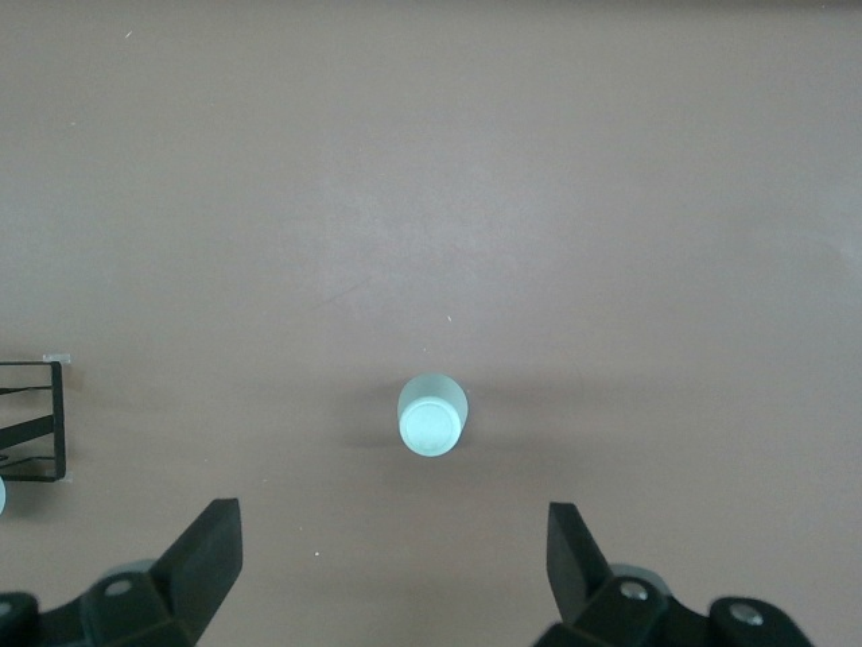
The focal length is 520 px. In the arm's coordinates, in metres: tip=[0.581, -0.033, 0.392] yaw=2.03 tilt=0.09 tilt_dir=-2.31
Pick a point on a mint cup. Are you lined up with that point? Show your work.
Mint cup: at (433, 401)
Going straight down, the gripper lands at: (433, 370)
Error right in the image ≈ 0.001 m
Error up in the image ≈ -0.018 m
Image right, in the arm's axes = (cos(yaw), sin(yaw)) = (cos(2.03), sin(2.03)) = (-0.443, 0.896)
Image up, in the arm's axes = (-sin(yaw), cos(yaw)) = (-0.896, -0.443)
Move = error right * image right + error up * image up = 0.001 * (-0.443, 0.896) + (-0.018) * (-0.896, -0.443) = (0.016, 0.009) m
Target = tip + move = (0.581, -0.033) + (0.016, 0.009) = (0.597, -0.024) m
Distance to move = sqrt(0.016^2 + 0.009^2) = 0.018 m
Lined up (within 0.02 m)? 0.018 < 0.02, so yes
